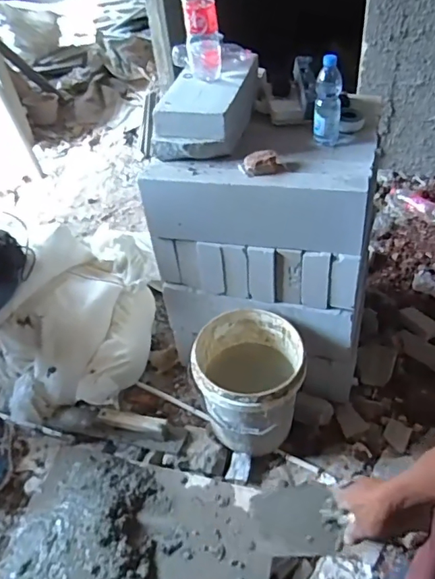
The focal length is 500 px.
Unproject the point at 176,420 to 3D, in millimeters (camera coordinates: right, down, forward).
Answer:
(-140, 437, 1745)

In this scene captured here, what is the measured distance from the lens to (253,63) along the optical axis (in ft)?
4.804

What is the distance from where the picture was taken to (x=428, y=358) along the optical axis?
1807mm

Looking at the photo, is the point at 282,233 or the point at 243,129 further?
the point at 243,129

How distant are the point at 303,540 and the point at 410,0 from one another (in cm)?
226.4

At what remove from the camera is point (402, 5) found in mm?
2129

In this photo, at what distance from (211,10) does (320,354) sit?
1.096 metres

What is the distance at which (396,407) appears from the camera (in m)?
1.719

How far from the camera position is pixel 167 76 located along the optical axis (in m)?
2.527

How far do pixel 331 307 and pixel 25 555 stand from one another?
1085 millimetres

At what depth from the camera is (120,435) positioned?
1.661 meters

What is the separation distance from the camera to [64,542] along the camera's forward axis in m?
1.405

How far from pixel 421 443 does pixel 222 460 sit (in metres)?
0.635

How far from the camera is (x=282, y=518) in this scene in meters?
0.810

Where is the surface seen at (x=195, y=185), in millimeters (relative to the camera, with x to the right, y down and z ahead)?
(-57, -284, 1298)

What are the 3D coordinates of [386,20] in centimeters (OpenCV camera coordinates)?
(77.9, -125.1, 218.0)

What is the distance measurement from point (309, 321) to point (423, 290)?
2.669ft

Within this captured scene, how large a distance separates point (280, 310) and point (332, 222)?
13.53 inches

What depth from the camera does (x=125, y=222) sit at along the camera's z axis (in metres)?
2.703

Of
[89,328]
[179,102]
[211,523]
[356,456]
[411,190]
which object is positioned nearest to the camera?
[179,102]

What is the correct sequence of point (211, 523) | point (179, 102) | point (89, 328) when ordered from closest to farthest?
1. point (179, 102)
2. point (211, 523)
3. point (89, 328)

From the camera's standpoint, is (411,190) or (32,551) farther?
(411,190)

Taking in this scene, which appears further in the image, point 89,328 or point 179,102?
point 89,328
